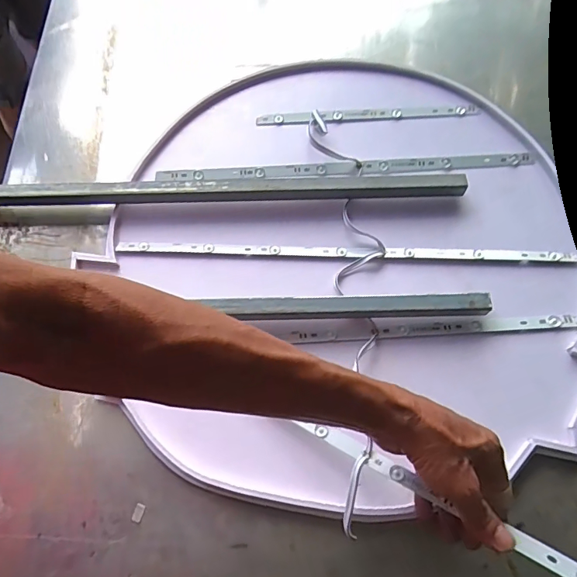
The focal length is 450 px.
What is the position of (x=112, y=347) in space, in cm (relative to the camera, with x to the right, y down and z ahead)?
(-10.3, 3.5, 26.0)

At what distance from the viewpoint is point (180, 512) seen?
0.426 metres

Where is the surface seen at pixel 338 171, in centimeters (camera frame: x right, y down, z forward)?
(6.2, -14.4, 54.9)

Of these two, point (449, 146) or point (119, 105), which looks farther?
point (119, 105)

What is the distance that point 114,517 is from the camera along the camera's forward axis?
0.429 metres

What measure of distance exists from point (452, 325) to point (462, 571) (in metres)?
0.227

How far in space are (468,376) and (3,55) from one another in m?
1.140

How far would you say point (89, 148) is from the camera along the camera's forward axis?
1.951ft

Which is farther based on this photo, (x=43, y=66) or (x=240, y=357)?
(x=43, y=66)

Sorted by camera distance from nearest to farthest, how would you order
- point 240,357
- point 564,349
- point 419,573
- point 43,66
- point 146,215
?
point 240,357
point 419,573
point 564,349
point 146,215
point 43,66

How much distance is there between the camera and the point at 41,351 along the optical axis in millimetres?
246

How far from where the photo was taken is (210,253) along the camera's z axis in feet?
1.702

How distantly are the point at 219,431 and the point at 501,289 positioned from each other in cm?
33.5

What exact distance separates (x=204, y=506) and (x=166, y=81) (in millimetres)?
1139

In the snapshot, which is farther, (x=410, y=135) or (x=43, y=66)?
(x=43, y=66)

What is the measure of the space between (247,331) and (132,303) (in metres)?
0.077

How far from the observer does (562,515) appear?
0.415m

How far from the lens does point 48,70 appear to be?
651 millimetres

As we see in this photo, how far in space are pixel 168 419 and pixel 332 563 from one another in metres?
0.203

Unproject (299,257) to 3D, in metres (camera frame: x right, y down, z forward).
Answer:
(0.013, -0.036, 0.511)

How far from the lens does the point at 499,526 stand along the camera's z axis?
0.333 meters

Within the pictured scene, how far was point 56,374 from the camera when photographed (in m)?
0.265

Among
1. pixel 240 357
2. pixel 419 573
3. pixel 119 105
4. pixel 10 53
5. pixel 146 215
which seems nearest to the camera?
pixel 240 357
